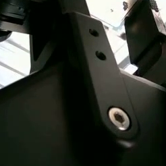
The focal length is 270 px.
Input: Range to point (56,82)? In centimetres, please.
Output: 8
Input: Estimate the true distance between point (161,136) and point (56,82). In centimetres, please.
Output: 4
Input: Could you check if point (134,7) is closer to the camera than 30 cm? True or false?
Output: True.
